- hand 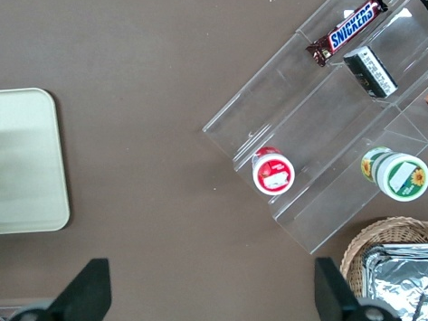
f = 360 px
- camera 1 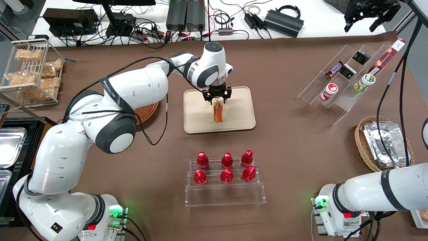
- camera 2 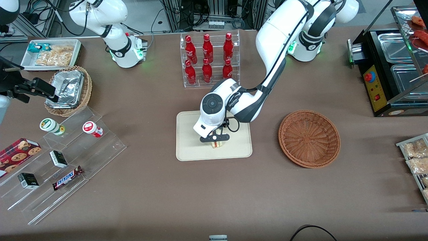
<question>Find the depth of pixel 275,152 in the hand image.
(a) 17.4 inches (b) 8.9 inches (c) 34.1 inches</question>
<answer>a</answer>
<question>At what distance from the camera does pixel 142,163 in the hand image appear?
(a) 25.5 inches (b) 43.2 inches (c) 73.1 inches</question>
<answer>a</answer>
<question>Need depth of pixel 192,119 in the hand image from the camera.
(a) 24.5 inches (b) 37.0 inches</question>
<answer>a</answer>
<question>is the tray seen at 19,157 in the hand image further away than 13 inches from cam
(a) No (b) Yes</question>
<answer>b</answer>
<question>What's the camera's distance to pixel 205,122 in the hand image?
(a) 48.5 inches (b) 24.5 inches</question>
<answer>b</answer>
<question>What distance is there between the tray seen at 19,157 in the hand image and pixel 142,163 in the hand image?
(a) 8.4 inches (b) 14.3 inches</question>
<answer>a</answer>
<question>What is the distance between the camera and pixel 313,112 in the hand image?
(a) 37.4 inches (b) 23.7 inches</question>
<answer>b</answer>
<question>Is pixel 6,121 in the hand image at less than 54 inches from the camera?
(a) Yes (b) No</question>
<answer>a</answer>
